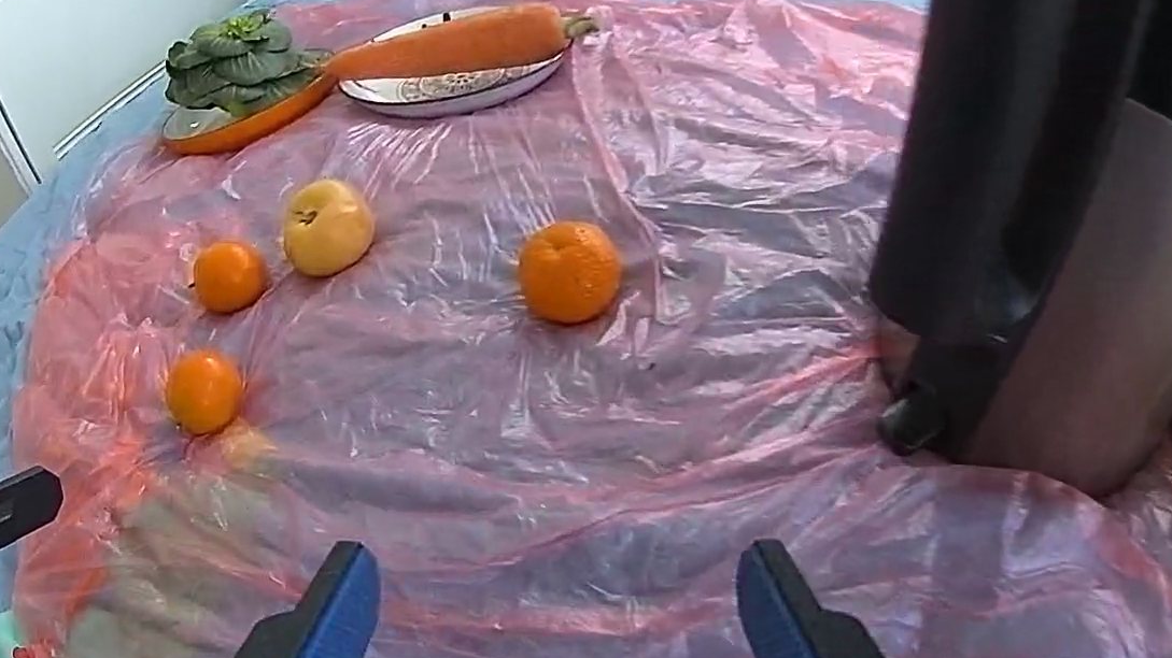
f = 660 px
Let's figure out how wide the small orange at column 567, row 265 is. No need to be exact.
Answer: 4 cm.
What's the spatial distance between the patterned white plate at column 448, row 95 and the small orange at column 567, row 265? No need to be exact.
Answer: 25 cm.
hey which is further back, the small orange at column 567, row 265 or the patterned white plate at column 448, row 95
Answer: The patterned white plate.
